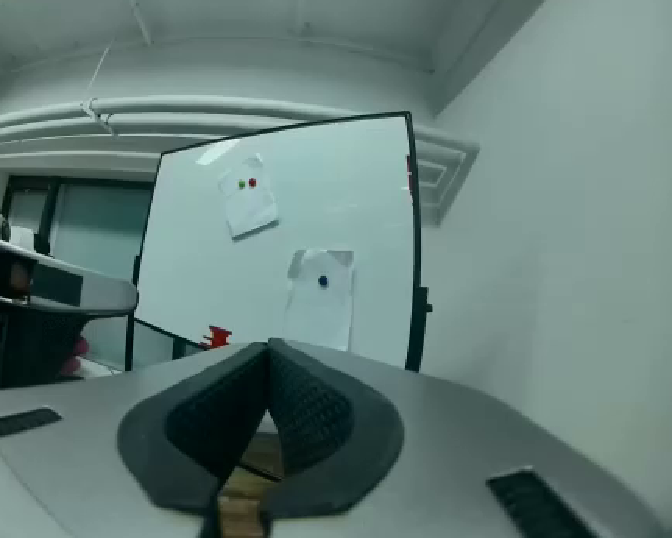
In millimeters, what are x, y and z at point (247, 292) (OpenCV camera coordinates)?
(-307, 90, 795)

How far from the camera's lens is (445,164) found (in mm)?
1628

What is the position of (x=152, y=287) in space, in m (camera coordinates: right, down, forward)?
(-0.828, 0.121, 0.880)

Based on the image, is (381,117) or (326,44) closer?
(381,117)

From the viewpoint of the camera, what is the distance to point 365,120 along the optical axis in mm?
745

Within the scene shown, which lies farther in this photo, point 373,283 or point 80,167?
point 80,167

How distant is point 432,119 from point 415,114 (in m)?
0.18

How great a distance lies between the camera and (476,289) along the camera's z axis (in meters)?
1.48

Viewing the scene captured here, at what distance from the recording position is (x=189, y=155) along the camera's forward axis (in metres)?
0.88

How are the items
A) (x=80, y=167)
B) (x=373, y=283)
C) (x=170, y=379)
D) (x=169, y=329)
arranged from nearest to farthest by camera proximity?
(x=170, y=379), (x=373, y=283), (x=169, y=329), (x=80, y=167)

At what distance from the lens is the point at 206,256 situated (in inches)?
32.80

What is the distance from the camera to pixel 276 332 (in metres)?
0.77

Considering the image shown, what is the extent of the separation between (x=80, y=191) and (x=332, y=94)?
261.7cm

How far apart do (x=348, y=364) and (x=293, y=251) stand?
0.70 m

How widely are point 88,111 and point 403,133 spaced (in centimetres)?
180.6

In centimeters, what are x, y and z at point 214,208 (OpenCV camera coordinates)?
(-48.4, -23.8, 83.6)

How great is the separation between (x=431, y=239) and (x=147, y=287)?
1.94 m

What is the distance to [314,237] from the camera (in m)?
0.76

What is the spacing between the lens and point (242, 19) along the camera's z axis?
122.1 cm

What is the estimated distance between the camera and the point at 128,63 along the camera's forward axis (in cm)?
109.1

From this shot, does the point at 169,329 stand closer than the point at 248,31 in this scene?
Yes

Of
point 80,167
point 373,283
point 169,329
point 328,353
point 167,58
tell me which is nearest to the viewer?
point 328,353

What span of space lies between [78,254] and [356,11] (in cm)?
342.1
